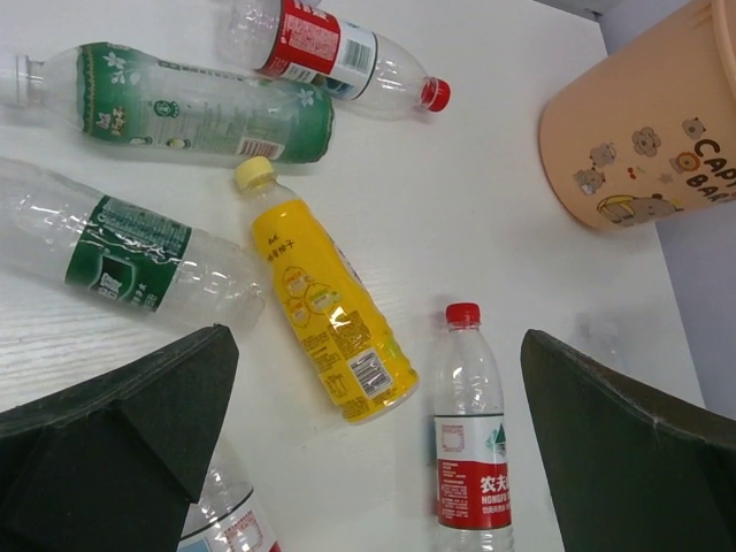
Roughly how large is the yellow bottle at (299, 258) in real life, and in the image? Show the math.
Real span ≈ 21.7 cm
Endpoints: (244, 162), (388, 410)
Span in the image = sqrt((388 - 244)^2 + (410 - 162)^2) = 287 px
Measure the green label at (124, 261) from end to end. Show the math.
Real span ≈ 5.8 cm
Endpoints: (111, 298), (144, 210)
Span in the image = sqrt((144 - 111)^2 + (298 - 210)^2) = 94 px
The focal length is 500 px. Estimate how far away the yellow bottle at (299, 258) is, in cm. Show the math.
Depth = focal length * real span / span in the image = 500 * 21.7 / 287 = 37.8 cm
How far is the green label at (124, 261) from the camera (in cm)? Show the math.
Depth = focal length * real span / span in the image = 500 * 5.8 / 94 = 30.9 cm
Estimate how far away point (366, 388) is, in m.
0.362
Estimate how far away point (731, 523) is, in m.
0.057
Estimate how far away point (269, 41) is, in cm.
39.7
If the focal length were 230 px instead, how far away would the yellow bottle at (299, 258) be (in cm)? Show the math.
Depth = focal length * real span / span in the image = 230 * 21.7 / 287 = 17.4 cm
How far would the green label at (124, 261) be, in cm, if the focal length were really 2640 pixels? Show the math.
Depth = focal length * real span / span in the image = 2640 * 5.8 / 94 = 162.9 cm
